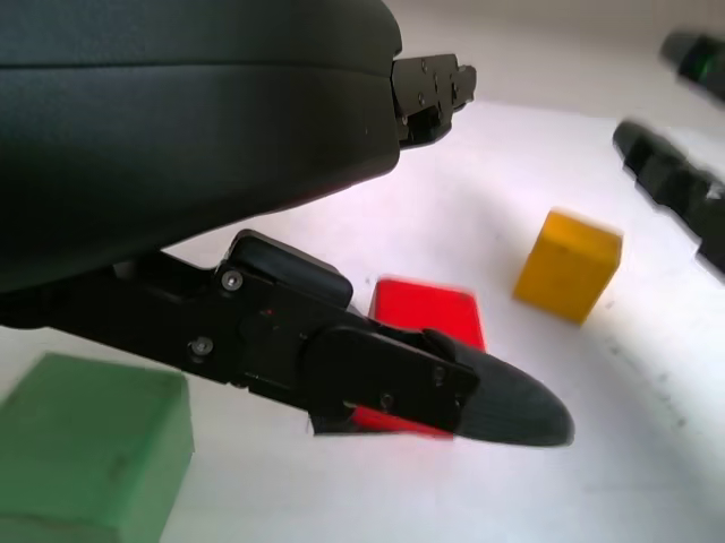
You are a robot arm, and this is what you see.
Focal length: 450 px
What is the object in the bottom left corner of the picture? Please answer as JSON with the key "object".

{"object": "green block"}

Please determine how far apart the green block @ (85, 453) and the spot at pixel (432, 487) are. Measure in cm. Leave out the unit.

12.9

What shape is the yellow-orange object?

It looks like a small cube.

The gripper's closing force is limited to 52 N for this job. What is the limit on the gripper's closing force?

The gripper's closing force is limited to 52 N.

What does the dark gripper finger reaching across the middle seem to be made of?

Black metal or plastic

